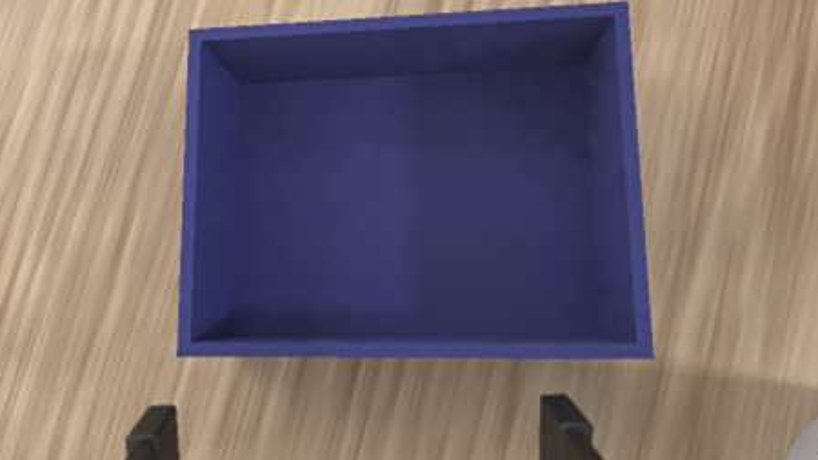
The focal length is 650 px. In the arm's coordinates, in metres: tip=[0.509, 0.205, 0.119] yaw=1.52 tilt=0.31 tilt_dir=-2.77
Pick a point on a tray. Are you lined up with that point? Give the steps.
Tray: pixel (415, 188)
Going straight down, the gripper lands at: (388, 397)
Gap right in the image ≈ 0.012 m
Gap up in the image ≈ 0.066 m
Image right, in the arm's axes = (cos(yaw), sin(yaw)) = (cos(1.52), sin(1.52)) = (0.051, 0.999)
Image up, in the arm's axes = (-sin(yaw), cos(yaw)) = (-0.999, 0.051)
Move = gap right · image right + gap up · image up = 0.012 · (0.051, 0.999) + 0.066 · (-0.999, 0.051) = (-0.065, 0.015) m
New position = tip + move = (0.509, 0.205) + (-0.065, 0.015) = (0.444, 0.220) m
Distance to move = √((-0.065)² + 0.015²) = 0.067 m
Lined up (within 0.02 m)? 0.067 ≥ 0.02, so no
